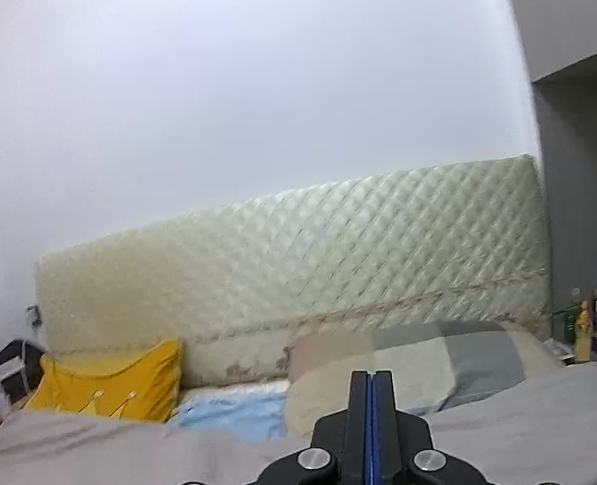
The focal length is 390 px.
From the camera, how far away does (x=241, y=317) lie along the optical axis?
1.14 meters

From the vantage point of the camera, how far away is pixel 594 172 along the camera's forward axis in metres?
0.95

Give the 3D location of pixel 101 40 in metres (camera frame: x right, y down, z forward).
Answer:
(-0.772, -0.765, 1.206)

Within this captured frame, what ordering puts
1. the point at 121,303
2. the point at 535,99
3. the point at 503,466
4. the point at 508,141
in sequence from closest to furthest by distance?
1. the point at 503,466
2. the point at 535,99
3. the point at 508,141
4. the point at 121,303

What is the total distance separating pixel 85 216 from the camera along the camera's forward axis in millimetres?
1274

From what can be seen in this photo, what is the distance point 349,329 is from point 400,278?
0.663 ft

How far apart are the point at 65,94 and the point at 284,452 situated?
1442 mm

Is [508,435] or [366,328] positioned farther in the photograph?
[366,328]

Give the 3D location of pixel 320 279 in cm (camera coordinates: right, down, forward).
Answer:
(6.0, 10.2, 108.7)

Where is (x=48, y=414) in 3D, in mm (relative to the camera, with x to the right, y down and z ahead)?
(-763, 463, 898)

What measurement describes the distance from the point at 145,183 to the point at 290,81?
56.2 cm

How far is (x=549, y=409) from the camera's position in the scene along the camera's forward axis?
1.859 feet

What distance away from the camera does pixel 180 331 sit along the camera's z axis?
45.81 inches

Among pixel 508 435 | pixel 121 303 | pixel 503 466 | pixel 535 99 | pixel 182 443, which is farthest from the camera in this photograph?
pixel 121 303

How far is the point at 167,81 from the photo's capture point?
3.872 feet

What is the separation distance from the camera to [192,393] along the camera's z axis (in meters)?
1.10

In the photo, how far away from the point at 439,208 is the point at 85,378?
3.956ft

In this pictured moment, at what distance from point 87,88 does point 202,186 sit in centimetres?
64.5

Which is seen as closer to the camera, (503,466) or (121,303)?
(503,466)

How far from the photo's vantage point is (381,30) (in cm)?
106.7

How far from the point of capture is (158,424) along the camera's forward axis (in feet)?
2.75

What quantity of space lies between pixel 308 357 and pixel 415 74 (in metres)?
0.87

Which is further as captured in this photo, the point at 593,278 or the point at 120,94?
the point at 120,94
